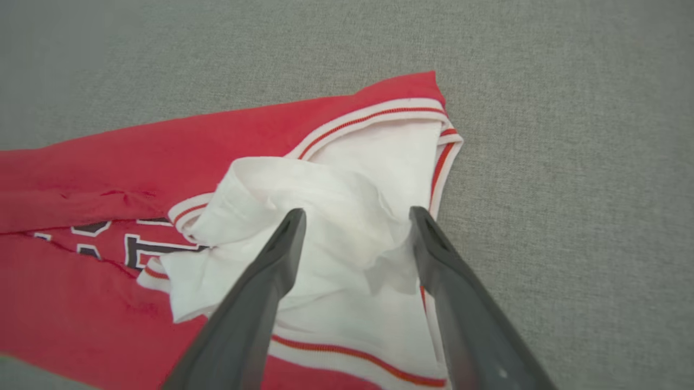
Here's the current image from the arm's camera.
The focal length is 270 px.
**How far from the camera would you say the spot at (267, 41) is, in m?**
The camera is 0.202 metres from the spot at (267, 41).

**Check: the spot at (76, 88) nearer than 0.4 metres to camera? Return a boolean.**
true

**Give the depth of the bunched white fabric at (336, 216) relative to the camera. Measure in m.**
Somewhere near 0.123 metres.

